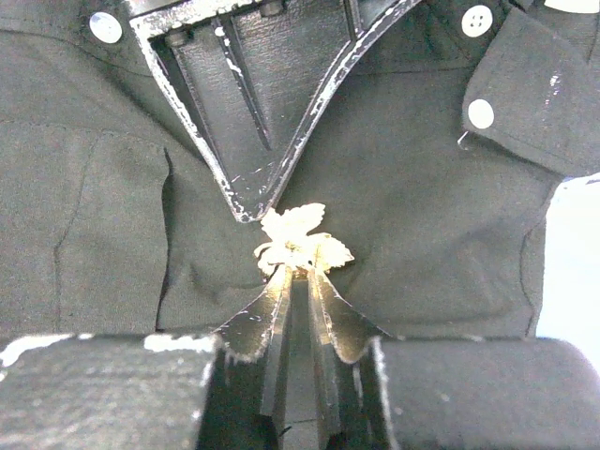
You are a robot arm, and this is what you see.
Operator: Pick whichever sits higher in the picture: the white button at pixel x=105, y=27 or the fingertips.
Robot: the white button at pixel x=105, y=27
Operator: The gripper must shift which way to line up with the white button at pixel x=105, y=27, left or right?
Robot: left
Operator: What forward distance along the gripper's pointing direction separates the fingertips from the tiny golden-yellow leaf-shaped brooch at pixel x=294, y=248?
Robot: 1.8 cm
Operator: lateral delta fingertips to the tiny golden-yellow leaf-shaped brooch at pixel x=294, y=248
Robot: 0.2 cm left
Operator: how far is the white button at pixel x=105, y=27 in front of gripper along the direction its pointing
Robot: 8.5 cm
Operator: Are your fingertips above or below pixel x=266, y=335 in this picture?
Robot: above
